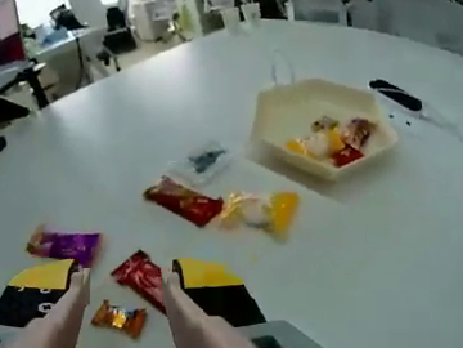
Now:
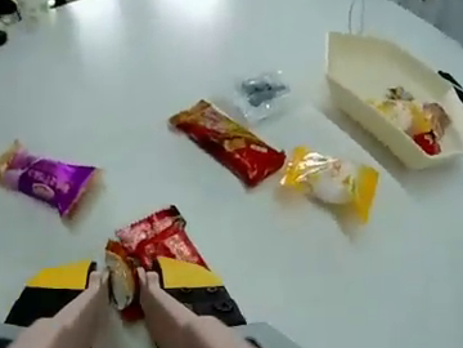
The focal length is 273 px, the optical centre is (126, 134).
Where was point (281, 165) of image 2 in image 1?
[221, 208]
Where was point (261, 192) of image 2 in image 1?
[210, 227]
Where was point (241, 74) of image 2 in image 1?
[193, 144]
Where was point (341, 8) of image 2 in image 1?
[280, 55]
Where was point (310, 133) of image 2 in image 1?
[243, 179]
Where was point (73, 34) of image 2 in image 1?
[61, 132]
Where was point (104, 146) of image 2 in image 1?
[102, 219]
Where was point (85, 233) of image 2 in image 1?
[100, 274]
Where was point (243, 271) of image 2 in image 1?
hidden
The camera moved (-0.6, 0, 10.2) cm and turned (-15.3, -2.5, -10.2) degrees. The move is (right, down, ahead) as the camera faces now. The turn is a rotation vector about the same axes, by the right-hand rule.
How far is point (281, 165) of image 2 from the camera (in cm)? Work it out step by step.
In image 1: (221, 208)
Lens distortion: too large to triangulate
Depth by eye ≈ 15.6 cm
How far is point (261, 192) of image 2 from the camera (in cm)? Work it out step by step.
In image 1: (210, 227)
Lens distortion: too large to triangulate
Depth by eye ≈ 15.3 cm
